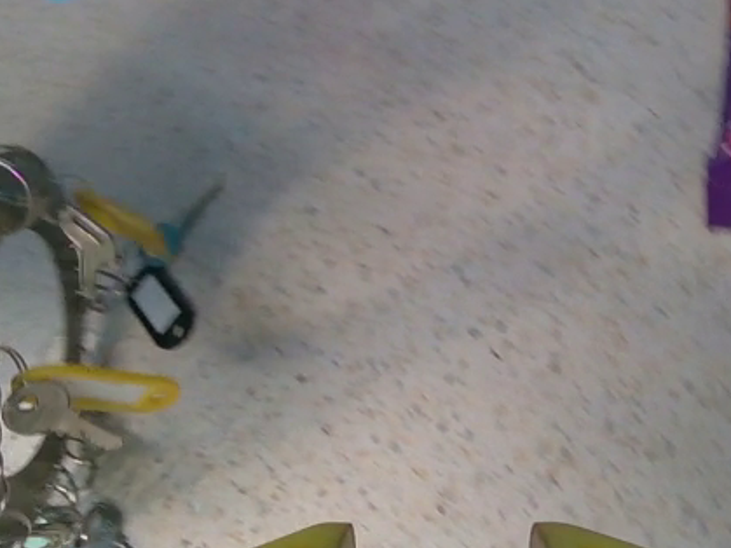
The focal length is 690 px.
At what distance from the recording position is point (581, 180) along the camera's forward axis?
242 millimetres

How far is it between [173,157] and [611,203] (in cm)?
22.2

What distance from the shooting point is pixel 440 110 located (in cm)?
28.6

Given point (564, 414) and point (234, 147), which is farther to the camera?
point (234, 147)

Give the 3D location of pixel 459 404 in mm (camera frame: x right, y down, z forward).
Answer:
(32, 44, 230)

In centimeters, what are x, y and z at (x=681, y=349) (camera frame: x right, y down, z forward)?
(9.8, 2.3, 20.2)

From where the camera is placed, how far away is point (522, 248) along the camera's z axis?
0.796ft

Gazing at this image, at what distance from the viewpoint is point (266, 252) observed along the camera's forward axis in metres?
0.30

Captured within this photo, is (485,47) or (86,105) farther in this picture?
(86,105)

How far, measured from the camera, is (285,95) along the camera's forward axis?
1.101ft

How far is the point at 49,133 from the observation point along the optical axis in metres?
0.42

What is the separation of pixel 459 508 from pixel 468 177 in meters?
0.12

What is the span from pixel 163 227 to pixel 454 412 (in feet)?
0.59

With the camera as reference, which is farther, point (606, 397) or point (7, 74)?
point (7, 74)

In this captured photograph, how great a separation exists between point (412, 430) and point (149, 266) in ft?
0.53

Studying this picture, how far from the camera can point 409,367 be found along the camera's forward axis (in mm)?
245

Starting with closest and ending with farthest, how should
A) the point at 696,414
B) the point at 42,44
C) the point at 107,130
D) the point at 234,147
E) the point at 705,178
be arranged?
the point at 696,414 < the point at 705,178 < the point at 234,147 < the point at 107,130 < the point at 42,44

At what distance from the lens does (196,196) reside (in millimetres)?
336

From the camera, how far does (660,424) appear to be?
7.73 inches

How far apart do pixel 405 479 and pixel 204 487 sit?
85 mm

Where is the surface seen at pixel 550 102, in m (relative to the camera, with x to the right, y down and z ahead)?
(0.072, -0.067, 0.262)

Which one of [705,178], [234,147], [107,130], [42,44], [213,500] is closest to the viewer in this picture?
[705,178]

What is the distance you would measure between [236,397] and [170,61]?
0.21 meters
